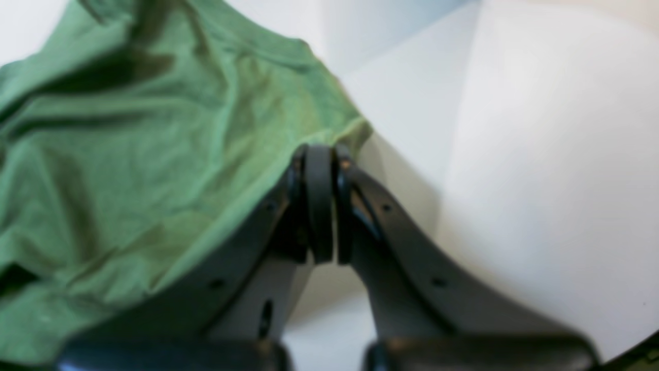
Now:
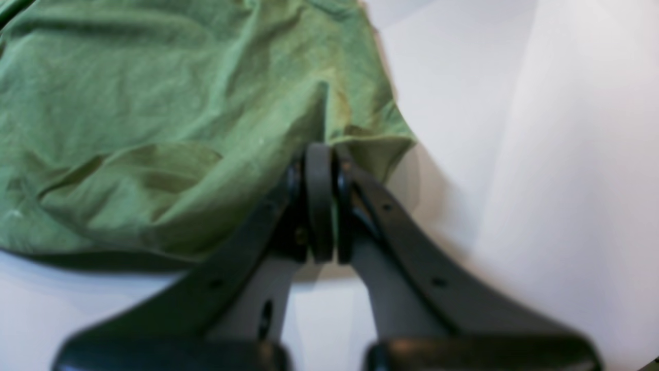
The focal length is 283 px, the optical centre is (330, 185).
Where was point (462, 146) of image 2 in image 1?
[416, 171]
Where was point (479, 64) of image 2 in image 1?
[427, 102]
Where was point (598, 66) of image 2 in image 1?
[527, 100]
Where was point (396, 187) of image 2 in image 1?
hidden
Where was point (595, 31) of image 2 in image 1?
[523, 72]
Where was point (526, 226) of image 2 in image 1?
[474, 236]
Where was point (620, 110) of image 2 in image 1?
[548, 135]
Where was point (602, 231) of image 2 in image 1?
[539, 238]
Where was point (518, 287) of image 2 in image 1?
hidden
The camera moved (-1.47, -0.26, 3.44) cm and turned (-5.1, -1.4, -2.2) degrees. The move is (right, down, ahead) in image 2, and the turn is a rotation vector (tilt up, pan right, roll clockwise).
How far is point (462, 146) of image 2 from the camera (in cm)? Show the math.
In image 1: (416, 171)
Lens distortion: small
With the camera's turn undone = (416, 171) rotated by (5.1, 1.4, 2.2) degrees = (425, 149)
Shift in x = 425 - 462 = -37 px
Pixels from centre = 425 - 330 = 95 px
Depth = (focal length * move right - pixels from centre * move ahead) / shift = (283 * (-1.47) - 95 * 3.44) / (-37) = (-416.01 - 326.8) / (-37) = -742.81 / (-37) = 20.1 cm
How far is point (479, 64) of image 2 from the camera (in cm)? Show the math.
In image 1: (427, 102)
Lens distortion: small
With the camera's turn undone = (427, 102) rotated by (5.1, 1.4, 2.2) degrees = (442, 77)
Shift in x = 442 - 479 = -37 px
Pixels from centre = 442 - 330 = 112 px
Depth = (focal length * move right - pixels from centre * move ahead) / shift = (283 * (-1.47) - 112 * 3.44) / (-37) = (-416.01 - 385.28) / (-37) = -801.29 / (-37) = 21.7 cm
